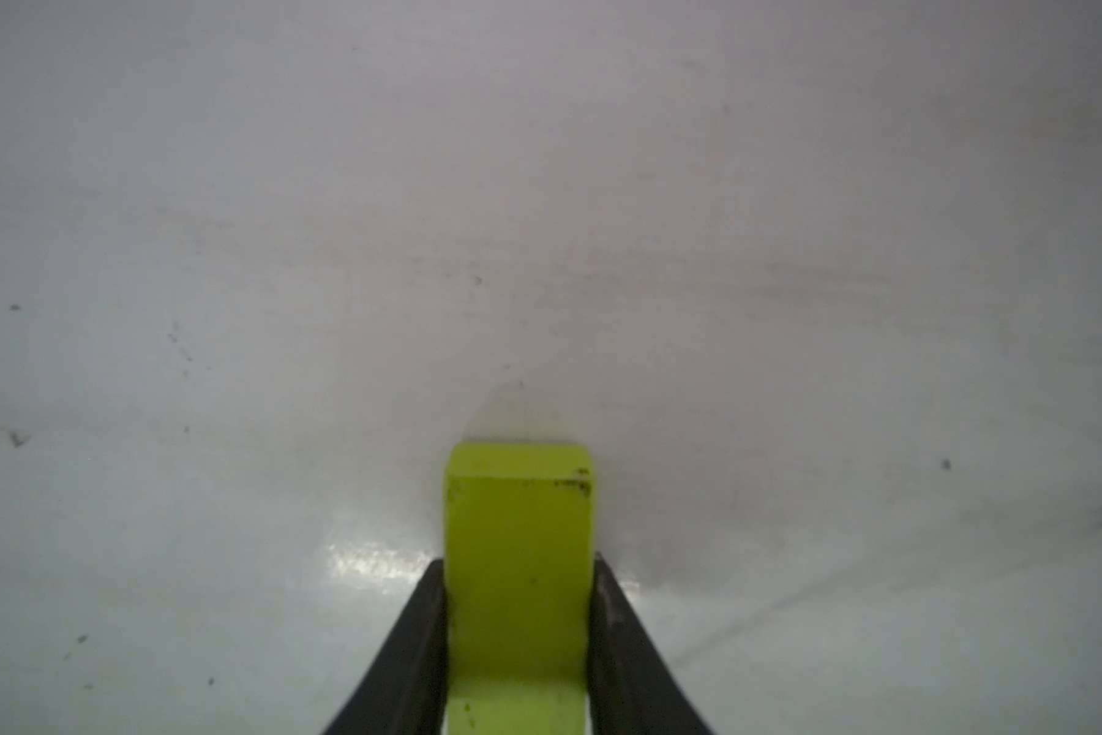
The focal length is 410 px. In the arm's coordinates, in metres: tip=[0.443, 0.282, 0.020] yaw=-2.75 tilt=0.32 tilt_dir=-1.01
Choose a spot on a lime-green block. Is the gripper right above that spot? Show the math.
Lime-green block: at (519, 529)
Where the gripper would land: (511, 584)
Offset right in the image ≈ 0.002 m
Offset up in the image ≈ 0.020 m
Image right, in the arm's axes = (cos(yaw), sin(yaw)) = (cos(-2.75), sin(-2.75)) = (-0.924, -0.382)
Image up, in the arm's axes = (-sin(yaw), cos(yaw)) = (0.382, -0.924)
Move = offset right · image right + offset up · image up = 0.002 · (-0.924, -0.382) + 0.020 · (0.382, -0.924) = (0.006, -0.019) m
Target = tip + move = (0.443, 0.282) + (0.006, -0.019) = (0.449, 0.263) m
Distance to move = √(0.006² + (-0.019)²) = 0.01992 m
Lined up (within 0.02 m)? 0.01992 < 0.02, so yes
